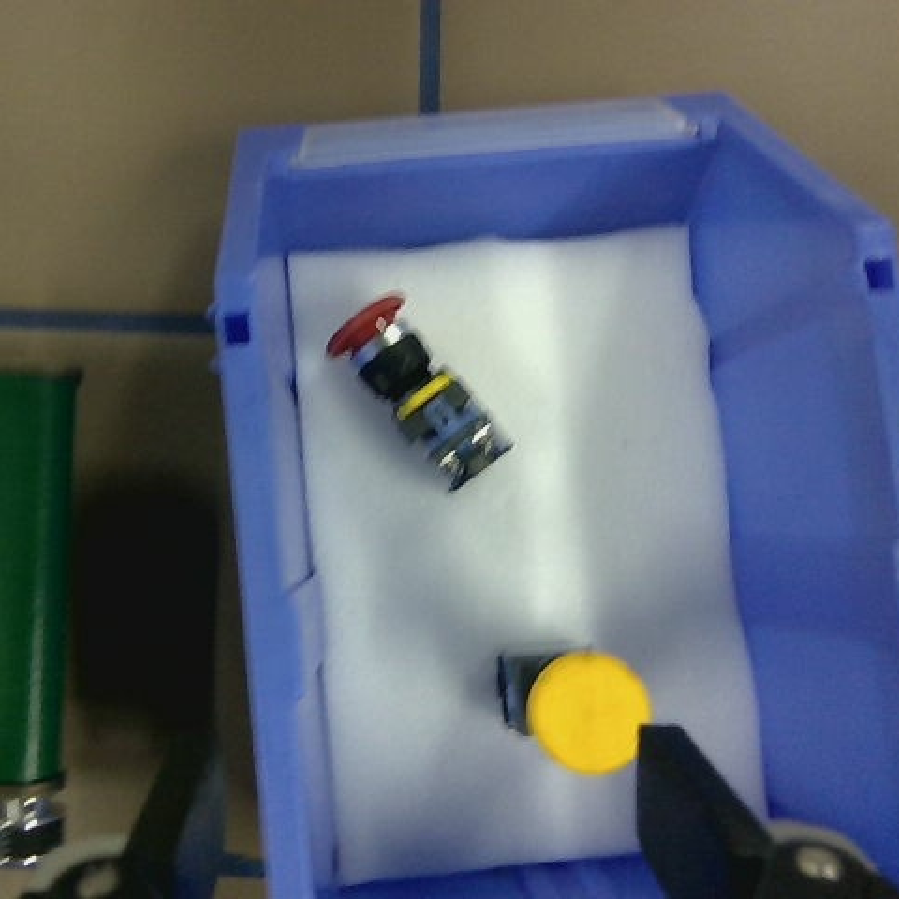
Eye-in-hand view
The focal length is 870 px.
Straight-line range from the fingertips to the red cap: twenty-three centimetres.
